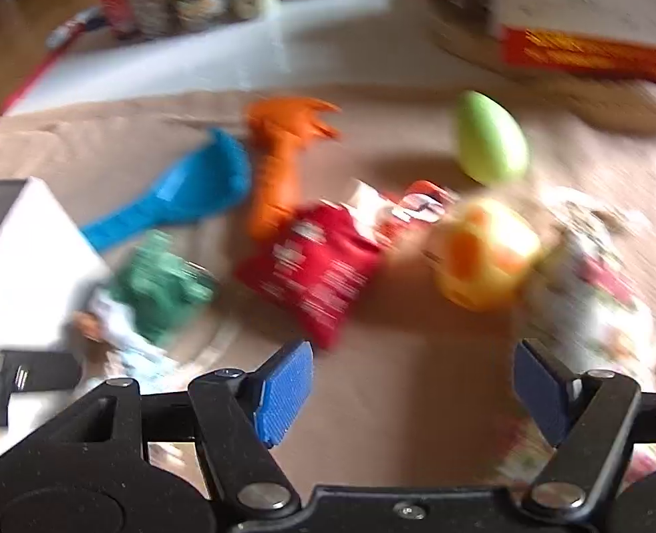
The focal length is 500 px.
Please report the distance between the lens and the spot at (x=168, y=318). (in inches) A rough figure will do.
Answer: ~11 in
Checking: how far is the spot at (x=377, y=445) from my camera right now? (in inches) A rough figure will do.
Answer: ~10 in
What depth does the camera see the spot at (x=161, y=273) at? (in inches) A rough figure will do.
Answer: ~11 in
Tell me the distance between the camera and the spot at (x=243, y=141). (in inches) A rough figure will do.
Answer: ~17 in
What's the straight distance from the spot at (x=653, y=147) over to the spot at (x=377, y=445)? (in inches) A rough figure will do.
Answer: ~13 in
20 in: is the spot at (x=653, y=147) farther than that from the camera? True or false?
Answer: False
